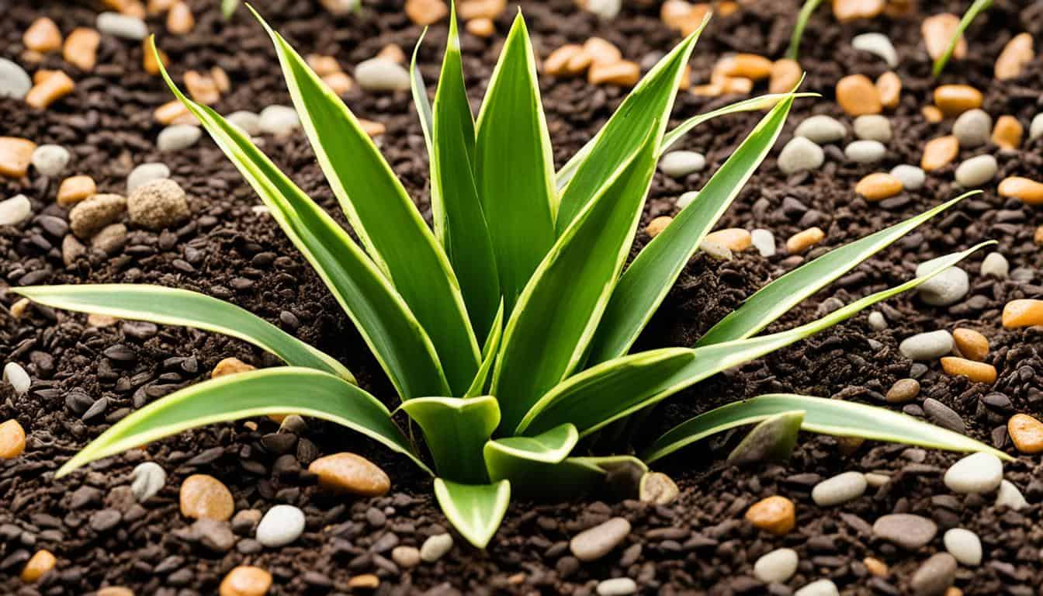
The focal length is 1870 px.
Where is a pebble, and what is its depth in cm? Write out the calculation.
Position in the image: (906, 529)
Endpoints: (873, 526), (937, 532)
Apparent size = √((937 - 873)² + (532 - 526)²) = 64 px
Real size ≈ 2.4 cm
Distance from the camera = focal length × real size / apparent size = 1870 × 2.4 / 64 = 70.1 cm
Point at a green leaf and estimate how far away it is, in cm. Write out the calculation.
Position in the image: (703, 362)
Endpoints: (524, 429), (991, 241)
Apparent size = √((991 - 524)² + (429 - 241)²) = 503 px
Real size ≈ 18.7 cm
Distance from the camera = focal length × real size / apparent size = 1870 × 18.7 / 503 = 69.5 cm
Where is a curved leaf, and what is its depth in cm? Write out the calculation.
Position in the image: (251, 404)
Endpoints: (57, 472), (382, 404)
Apparent size = √((382 - 57)² + (472 - 404)²) = 332 px
Real size ≈ 11.9 cm
Distance from the camera = focal length × real size / apparent size = 1870 × 11.9 / 332 = 67.0 cm
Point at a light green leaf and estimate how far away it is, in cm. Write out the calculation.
Position in the image: (382, 216)
Endpoints: (254, 12), (473, 375)
Apparent size = √((473 - 254)² + (375 - 12)²) = 424 px
Real size ≈ 16.1 cm
Distance from the camera = focal length × real size / apparent size = 1870 × 16.1 / 424 = 71.0 cm
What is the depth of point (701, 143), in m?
0.923
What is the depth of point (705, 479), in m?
0.723
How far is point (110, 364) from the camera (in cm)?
77.7
